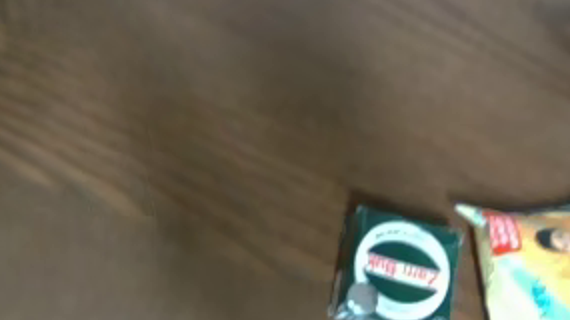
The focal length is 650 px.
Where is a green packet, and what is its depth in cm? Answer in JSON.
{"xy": [399, 253], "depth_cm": 36.2}
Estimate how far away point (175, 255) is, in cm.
37.4
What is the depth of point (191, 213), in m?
0.383
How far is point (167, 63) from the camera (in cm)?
41.0
